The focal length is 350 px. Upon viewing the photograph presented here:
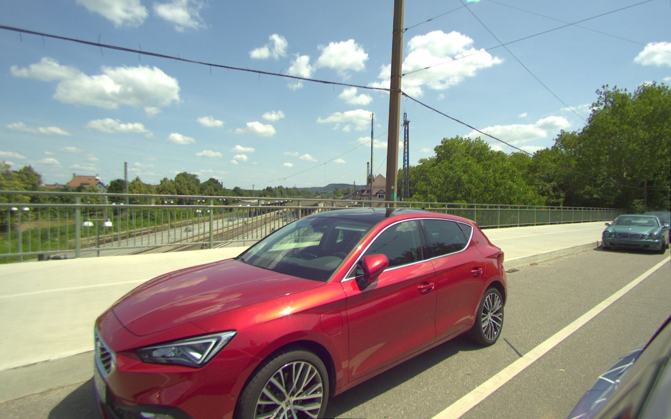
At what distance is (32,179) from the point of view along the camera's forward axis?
76604 mm

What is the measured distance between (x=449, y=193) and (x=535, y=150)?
51.0m

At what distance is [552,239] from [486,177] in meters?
14.2

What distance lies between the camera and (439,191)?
88.5 feet

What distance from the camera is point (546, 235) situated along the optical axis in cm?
1453

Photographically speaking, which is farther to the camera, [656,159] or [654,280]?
[656,159]

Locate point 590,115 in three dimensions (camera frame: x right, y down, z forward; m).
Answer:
(33.28, -11.07, 44.48)

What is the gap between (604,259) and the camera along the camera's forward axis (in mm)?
10154

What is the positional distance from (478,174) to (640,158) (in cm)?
2593

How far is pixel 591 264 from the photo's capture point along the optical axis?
9201 millimetres

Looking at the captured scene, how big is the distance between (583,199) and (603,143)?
671cm

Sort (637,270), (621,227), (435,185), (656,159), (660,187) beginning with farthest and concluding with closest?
(660,187)
(656,159)
(435,185)
(621,227)
(637,270)

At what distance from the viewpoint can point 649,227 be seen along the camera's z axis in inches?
494

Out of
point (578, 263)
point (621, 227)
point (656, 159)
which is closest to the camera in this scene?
point (578, 263)

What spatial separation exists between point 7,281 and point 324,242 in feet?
14.8

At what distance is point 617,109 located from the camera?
139 feet

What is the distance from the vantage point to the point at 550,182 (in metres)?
45.8

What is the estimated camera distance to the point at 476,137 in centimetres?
7402

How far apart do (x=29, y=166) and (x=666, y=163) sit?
114 meters

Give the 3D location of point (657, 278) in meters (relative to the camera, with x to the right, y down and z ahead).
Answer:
(7.05, 1.52, 7.50)

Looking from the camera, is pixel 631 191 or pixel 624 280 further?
pixel 631 191

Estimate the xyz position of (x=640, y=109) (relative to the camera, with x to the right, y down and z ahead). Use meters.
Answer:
(34.84, -10.43, 39.05)
